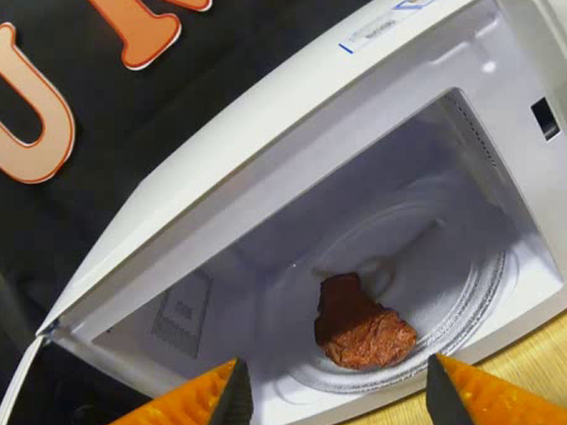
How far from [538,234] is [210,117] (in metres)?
0.519

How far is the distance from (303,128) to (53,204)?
73.8cm

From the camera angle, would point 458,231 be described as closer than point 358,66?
No

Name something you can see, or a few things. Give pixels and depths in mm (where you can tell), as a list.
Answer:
- white microwave (517, 54): 129 mm
- clear glass plate (448, 281)
- microwave door (14, 406): 157 mm

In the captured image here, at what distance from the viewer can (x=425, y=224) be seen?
1.162ft

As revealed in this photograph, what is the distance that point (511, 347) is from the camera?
258mm

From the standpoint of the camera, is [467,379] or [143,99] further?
[143,99]

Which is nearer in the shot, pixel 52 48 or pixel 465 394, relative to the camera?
pixel 465 394

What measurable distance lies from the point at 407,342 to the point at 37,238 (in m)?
0.795

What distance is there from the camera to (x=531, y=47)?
124mm

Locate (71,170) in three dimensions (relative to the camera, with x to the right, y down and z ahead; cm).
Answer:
(-39.0, -8.3, 67.9)

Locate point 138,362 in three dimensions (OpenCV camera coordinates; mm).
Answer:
(-100, 116, 251)

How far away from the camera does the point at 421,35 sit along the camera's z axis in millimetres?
129

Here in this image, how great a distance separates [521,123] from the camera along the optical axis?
0.149 metres

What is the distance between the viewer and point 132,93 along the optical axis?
1.952ft

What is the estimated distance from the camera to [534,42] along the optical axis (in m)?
0.121

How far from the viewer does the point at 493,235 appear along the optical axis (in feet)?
0.953

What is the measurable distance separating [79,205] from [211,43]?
42.7 centimetres
